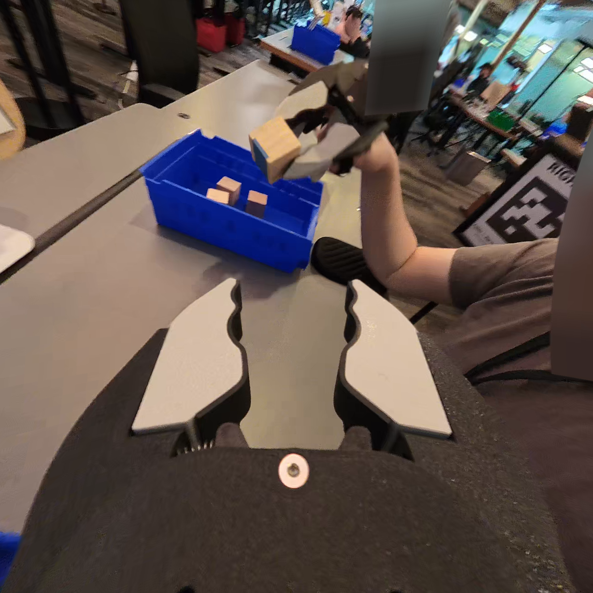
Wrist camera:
I'm trying to tell which is farther from the camera, the surface at (345, 233) or the surface at (527, 335).
I'd go with the surface at (345, 233).
I'm trying to tell which is farther from the camera, the surface at (22, 191) or the surface at (239, 393).
I'd go with the surface at (22, 191).
I'm trying to tell which is farther from the camera, the surface at (299, 409) or the surface at (7, 485).
I'd go with the surface at (299, 409).
i need the depth for the surface at (328, 332)
In centimetres, please.
44.0 cm from the camera.
